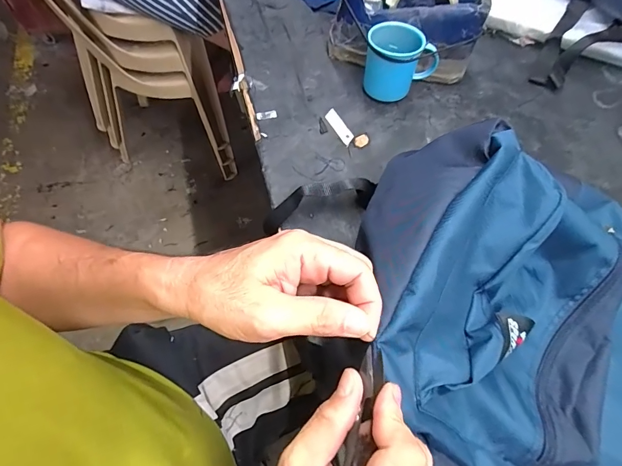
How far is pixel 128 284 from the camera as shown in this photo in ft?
0.898

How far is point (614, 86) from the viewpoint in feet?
2.016

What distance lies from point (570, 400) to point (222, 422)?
35.8 centimetres

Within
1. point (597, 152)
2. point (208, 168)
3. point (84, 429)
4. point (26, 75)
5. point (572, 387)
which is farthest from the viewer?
point (26, 75)

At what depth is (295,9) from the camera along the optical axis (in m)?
0.644

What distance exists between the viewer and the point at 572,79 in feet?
2.034

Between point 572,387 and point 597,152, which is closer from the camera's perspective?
point 572,387

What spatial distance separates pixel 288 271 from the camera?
245 mm

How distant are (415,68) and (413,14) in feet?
0.224

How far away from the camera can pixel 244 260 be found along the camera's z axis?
248 millimetres

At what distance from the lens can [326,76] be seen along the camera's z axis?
0.584 meters

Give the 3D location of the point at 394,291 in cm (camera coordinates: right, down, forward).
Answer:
(6.0, 4.2, 27.4)

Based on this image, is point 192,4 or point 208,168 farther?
point 208,168

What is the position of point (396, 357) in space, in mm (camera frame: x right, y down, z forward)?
(59, 86, 263)

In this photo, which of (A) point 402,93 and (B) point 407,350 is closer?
(B) point 407,350

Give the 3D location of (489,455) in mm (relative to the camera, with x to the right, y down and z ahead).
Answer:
(145, 181, 311)

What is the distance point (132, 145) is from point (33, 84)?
53.9 centimetres

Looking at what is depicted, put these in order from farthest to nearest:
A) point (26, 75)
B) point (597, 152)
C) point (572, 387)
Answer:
1. point (26, 75)
2. point (597, 152)
3. point (572, 387)

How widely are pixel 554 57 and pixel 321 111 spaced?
15.35 inches

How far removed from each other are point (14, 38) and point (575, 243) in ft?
7.403

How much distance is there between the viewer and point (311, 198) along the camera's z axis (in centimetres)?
45.0

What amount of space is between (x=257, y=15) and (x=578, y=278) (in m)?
0.591

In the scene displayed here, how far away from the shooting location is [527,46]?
25.03 inches
